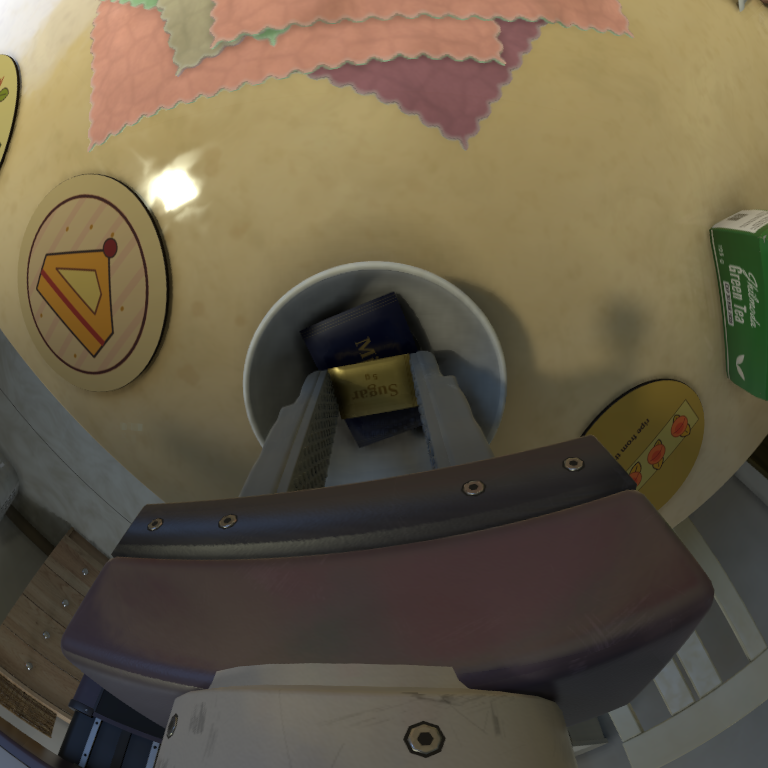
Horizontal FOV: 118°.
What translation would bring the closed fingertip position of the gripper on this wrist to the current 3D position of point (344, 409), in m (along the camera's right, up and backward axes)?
(-0.015, -0.013, -0.002)

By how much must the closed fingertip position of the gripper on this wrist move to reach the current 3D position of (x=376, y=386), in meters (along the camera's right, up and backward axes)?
(0.002, -0.001, 0.004)

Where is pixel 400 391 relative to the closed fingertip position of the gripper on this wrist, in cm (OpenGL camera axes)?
(1.3, -0.4, 0.3)

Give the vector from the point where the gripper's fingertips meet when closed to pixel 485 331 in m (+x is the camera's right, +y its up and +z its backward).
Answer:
(0.050, 0.023, 0.027)

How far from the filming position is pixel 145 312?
0.202 meters

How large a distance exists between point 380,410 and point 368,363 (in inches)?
1.01

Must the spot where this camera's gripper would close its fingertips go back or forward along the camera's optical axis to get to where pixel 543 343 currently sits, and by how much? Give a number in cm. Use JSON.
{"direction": "forward", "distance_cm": 3.5}

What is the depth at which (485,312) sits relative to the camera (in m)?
0.213

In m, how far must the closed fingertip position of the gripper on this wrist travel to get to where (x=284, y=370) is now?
0.049

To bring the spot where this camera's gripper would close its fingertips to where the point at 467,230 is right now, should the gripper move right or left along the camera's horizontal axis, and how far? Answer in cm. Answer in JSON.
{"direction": "right", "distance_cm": 5.2}

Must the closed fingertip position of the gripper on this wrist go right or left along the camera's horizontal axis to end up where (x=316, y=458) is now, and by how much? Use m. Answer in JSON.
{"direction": "left", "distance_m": 0.018}

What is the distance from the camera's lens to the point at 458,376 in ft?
0.661

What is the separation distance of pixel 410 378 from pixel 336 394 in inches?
1.48

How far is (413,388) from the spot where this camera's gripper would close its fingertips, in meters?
0.020

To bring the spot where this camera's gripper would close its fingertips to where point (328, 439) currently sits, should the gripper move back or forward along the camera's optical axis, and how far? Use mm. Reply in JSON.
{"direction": "back", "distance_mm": 30}

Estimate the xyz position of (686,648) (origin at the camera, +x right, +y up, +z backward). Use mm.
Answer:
(562, -492, -403)

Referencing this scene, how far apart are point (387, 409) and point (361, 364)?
0.027m

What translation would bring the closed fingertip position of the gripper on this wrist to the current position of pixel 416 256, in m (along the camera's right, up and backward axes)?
(0.023, 0.071, -0.014)

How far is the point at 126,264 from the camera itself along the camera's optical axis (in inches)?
7.45

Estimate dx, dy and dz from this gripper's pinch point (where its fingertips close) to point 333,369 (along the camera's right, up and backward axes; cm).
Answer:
(-1.9, 0.7, 0.6)
